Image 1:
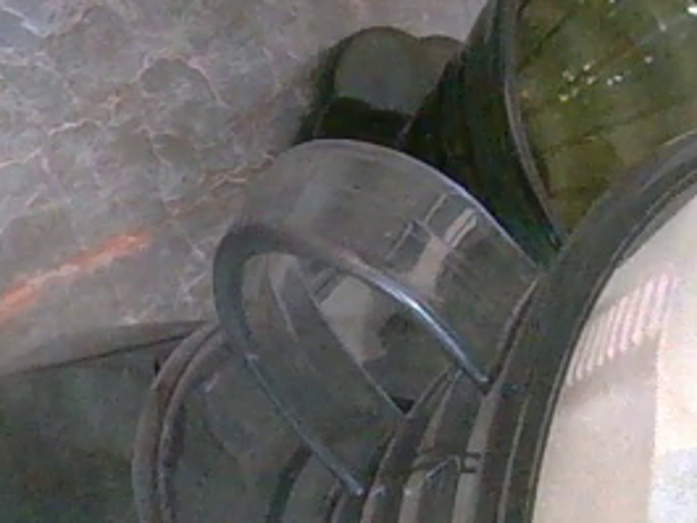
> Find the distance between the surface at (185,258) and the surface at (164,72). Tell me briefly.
Somewhere around 5.1 cm.
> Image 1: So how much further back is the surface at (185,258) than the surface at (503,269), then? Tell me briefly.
17.0 cm behind.
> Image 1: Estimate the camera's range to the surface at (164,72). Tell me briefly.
The depth is 28.0 cm.
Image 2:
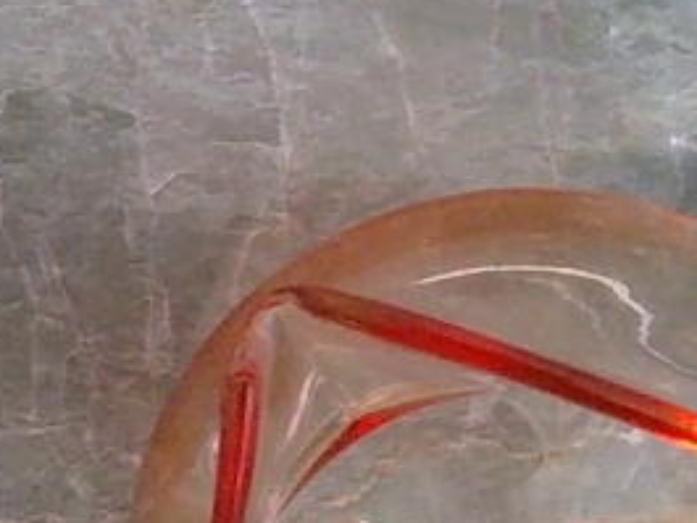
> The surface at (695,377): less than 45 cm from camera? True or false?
true
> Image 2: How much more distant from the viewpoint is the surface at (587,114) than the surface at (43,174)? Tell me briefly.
Estimated 2.4 cm.
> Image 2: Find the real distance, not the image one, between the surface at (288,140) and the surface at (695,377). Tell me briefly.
Roughly 8.0 cm in a straight line.
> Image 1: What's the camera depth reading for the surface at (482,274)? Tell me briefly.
The depth is 10.4 cm.
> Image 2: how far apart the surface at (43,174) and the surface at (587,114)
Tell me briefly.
Approximately 8.7 cm.
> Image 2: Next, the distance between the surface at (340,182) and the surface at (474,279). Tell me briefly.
~2.7 cm
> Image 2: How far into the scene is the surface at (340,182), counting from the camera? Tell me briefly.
I'd say 16.3 cm.
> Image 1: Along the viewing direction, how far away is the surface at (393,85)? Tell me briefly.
Somewhere near 31.7 cm.
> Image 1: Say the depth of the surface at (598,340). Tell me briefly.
Close to 9.4 cm.
